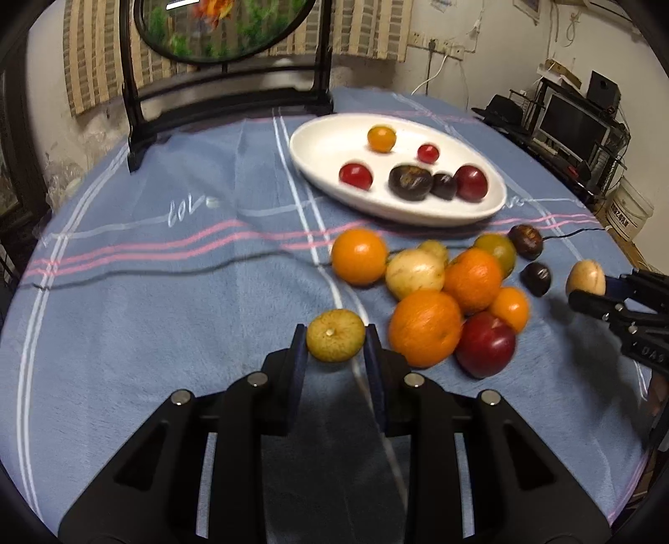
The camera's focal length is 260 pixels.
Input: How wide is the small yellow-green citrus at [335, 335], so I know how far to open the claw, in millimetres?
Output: 26 millimetres.
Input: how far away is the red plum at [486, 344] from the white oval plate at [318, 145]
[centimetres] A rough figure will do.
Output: 28 centimetres.
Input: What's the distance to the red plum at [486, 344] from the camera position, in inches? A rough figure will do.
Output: 5 inches.
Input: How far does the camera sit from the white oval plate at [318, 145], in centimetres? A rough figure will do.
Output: 29 centimetres.
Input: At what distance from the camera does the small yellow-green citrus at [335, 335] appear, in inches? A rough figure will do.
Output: 4 inches.
